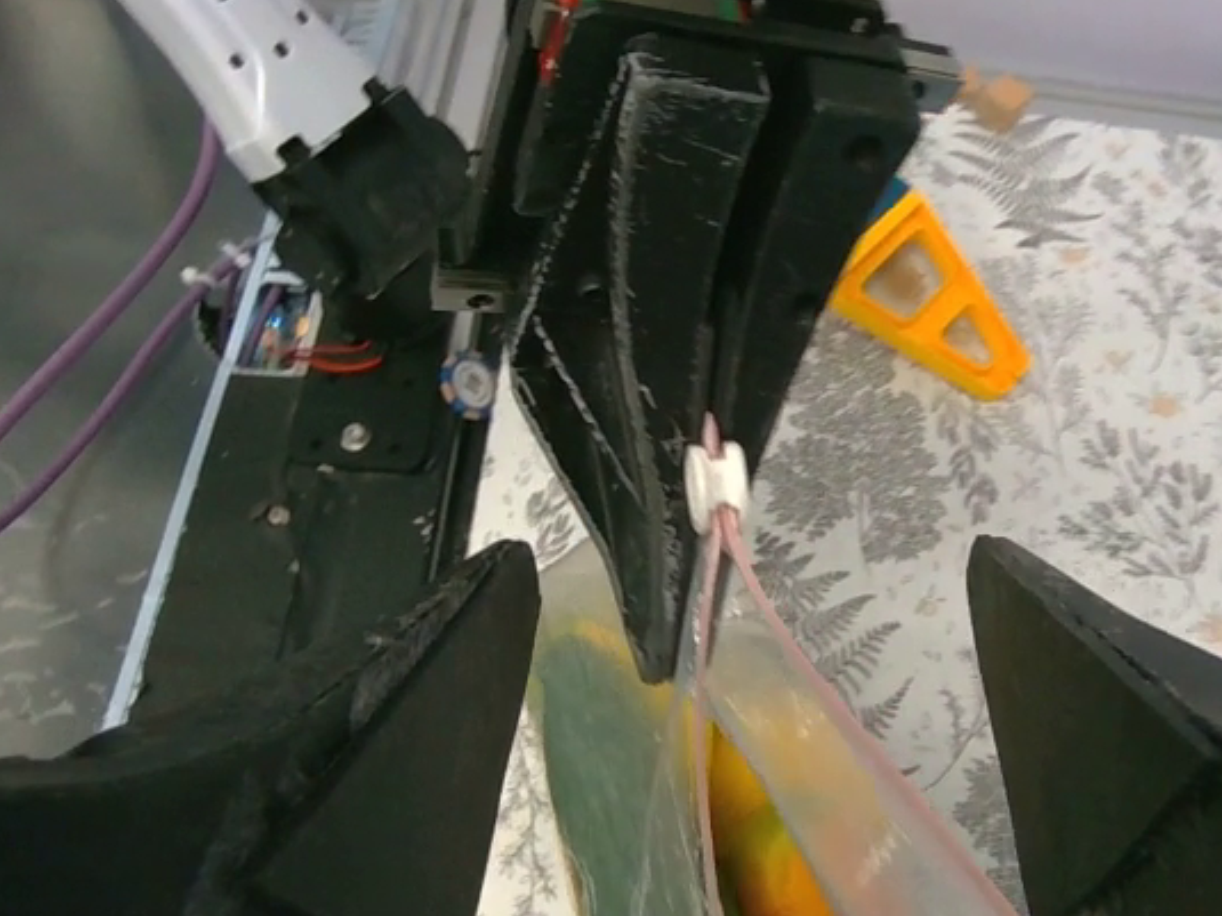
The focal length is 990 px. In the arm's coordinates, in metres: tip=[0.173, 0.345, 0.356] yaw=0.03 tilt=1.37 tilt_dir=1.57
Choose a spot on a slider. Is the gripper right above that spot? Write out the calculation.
Slider: pixel (713, 485)
Spot straight below the gripper: (724, 643)
Error right in the picture ≈ -0.004 m
Error up in the picture ≈ 0.022 m
Picture right, in the arm's axes = (cos(yaw), sin(yaw)) = (cos(0.03), sin(0.03)) = (1.000, 0.030)
Picture up, in the arm's axes = (-sin(yaw), cos(yaw)) = (-0.030, 1.000)
Move = error right × picture right + error up × picture up = -0.004 × (1.000, 0.030) + 0.022 × (-0.030, 1.000) = (-0.005, 0.022) m
Target = tip + move = (0.173, 0.345) + (-0.005, 0.022) = (0.168, 0.367) m
Length of the move = √((-0.005)² + 0.022²) = 0.023 m
Lined up (within 0.02 m)? 0.023 ≥ 0.02, so no
